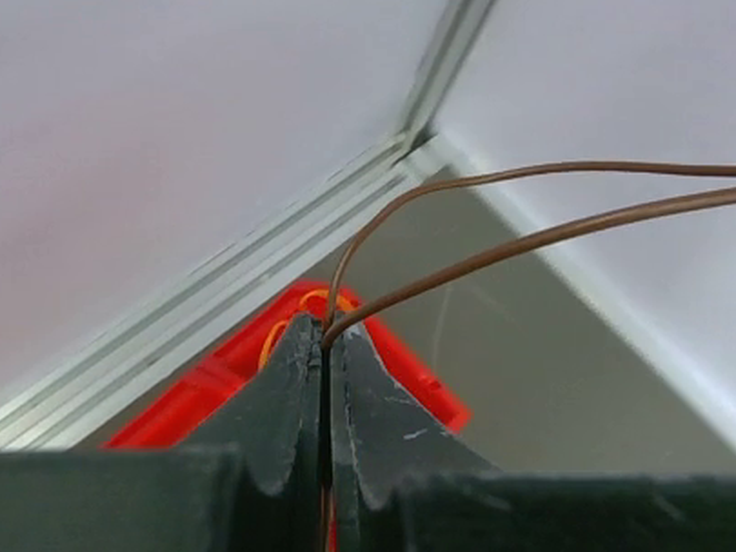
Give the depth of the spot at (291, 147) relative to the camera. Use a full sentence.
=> The camera is separated from the spot at (291, 147) by 61.5cm.
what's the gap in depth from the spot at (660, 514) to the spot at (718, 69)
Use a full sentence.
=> The camera's distance to the spot at (718, 69) is greater than its distance to the spot at (660, 514) by 49.4cm.
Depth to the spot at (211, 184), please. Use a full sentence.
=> The estimated depth of the spot at (211, 184) from the camera is 55.9cm.
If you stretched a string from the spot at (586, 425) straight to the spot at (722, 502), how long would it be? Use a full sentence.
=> Measured point to point, the spot at (586, 425) and the spot at (722, 502) are 66.5cm apart.
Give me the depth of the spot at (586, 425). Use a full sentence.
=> The spot at (586, 425) appears at a camera distance of 66.2cm.
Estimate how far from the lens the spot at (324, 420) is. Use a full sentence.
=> The spot at (324, 420) sits 9.3cm from the camera.
